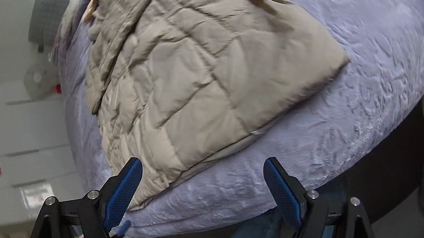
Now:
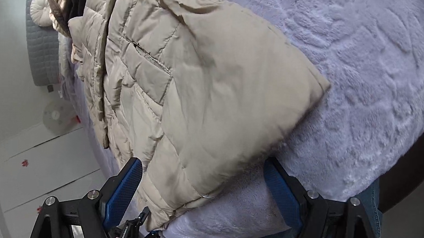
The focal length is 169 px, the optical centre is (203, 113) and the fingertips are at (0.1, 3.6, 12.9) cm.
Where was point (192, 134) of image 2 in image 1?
[257, 75]
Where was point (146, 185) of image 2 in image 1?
[155, 143]
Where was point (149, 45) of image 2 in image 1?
[217, 11]
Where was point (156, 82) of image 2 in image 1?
[219, 37]
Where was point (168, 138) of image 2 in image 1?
[220, 83]
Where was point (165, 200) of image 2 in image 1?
[181, 156]
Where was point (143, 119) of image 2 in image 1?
[189, 66]
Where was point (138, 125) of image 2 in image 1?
[177, 73]
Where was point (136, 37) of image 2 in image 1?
[197, 3]
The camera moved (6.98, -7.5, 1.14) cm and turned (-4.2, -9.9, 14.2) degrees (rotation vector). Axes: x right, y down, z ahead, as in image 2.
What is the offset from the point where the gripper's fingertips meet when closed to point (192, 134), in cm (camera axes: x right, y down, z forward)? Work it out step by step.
Same point in image 1: (257, 75)
Lens distortion: small
Corrected for the turn = (257, 75) rotated by (4.2, 9.9, -14.2) degrees = (279, 41)
Parallax in y = 41 - 134 = -93 px
Pixels from centre = 41 - 113 = -72 px
Depth = (focal length × move down - pixels from centre × move ahead) / parallax = (169 × (-7.5) - (-72) × 1.14) / (-93) = (-1267.5 - (-82.08)) / (-93) = -1185.42 / (-93) = 12.7 cm
Right of the camera = (x - centre x) × depth / focal length = (192 - 203) × 12.7 / 169 = -0.8 cm
Down from the camera = (y - centre y) × depth / focal length = (134 - 113) × 12.7 / 169 = 1.6 cm
Offset = (right, down, depth) - fingertips = (-0.8, 1.6, 12.7) - (0.1, 3.6, 12.9) = (-0.9, -2.0, -0.2) cm
Between the fingers? no
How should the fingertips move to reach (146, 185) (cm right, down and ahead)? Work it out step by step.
Same point in image 1: (155, 143)
Lens distortion: too large to triangulate
Estimated depth ≈ 23.3 cm
Right of the camera ≈ -8.7 cm
Down from the camera ≈ 11.1 cm
Offset = (right, down, depth) - fingertips = (-8.7, 11.1, 23.3) - (0.1, 3.6, 12.9) = (-8.8, 7.5, 10.4) cm
Between the fingers? no
